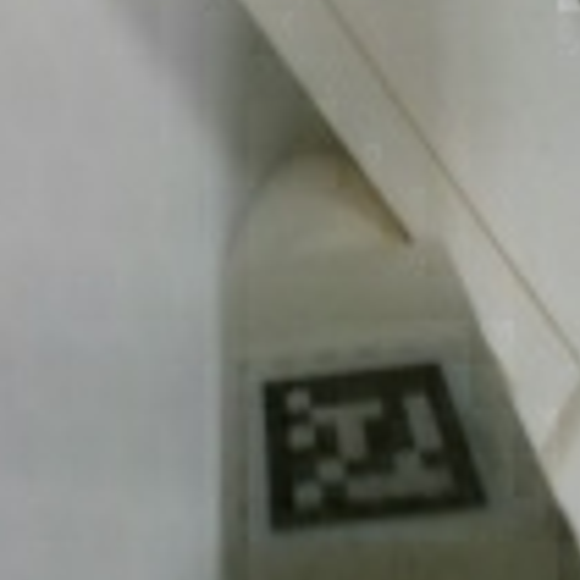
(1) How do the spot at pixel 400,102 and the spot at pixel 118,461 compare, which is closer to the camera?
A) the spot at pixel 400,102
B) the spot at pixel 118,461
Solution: A
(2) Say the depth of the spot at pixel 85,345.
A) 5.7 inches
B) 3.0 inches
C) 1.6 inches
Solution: A
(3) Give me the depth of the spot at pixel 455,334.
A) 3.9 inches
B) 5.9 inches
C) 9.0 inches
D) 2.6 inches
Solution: A
